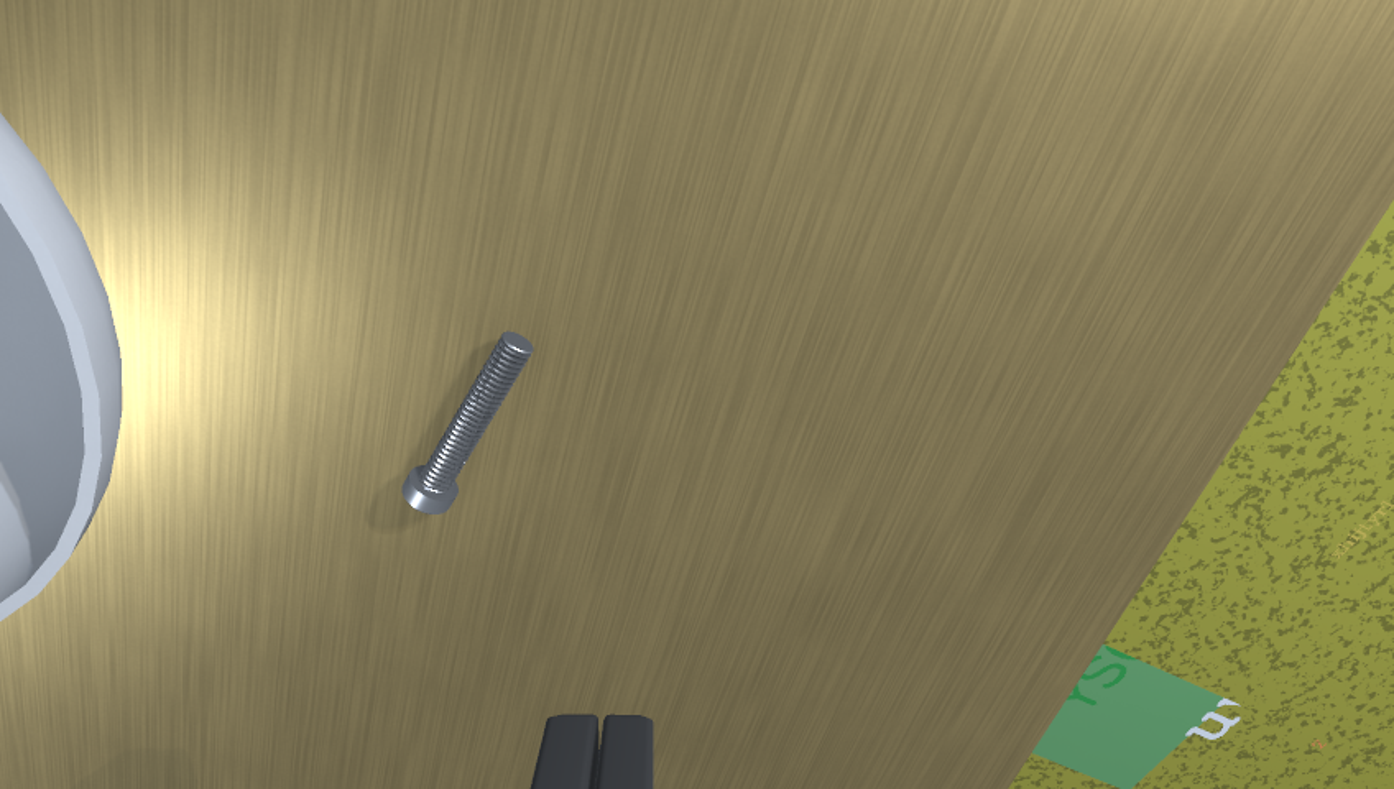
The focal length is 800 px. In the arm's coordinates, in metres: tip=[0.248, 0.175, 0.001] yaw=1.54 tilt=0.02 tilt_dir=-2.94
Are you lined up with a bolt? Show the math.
Bolt: at (467, 428)
Spot straight below the gripper: (640, 430)
Error right in the picture ≈ -0.039 m
Error up in the picture ≈ 0.006 m
Picture right, in the arm's axes = (cos(yaw), sin(yaw)) = (cos(1.54), sin(1.54)) = (0.031, 1.000)
Picture up, in the arm's axes = (-sin(yaw), cos(yaw)) = (-1.000, 0.031)
Move = error right * picture right + error up * picture up = -0.039 * (0.031, 1.000) + 0.006 * (-1.000, 0.031) = (-0.007, -0.039) m
Target = tip + move = (0.248, 0.175) + (-0.007, -0.039) = (0.241, 0.136) m
Distance to move = sqrt((-0.007)^2 + (-0.039)^2) = 0.040 m
Lined up (within 0.02 m)? 0.040 >= 0.02, so no
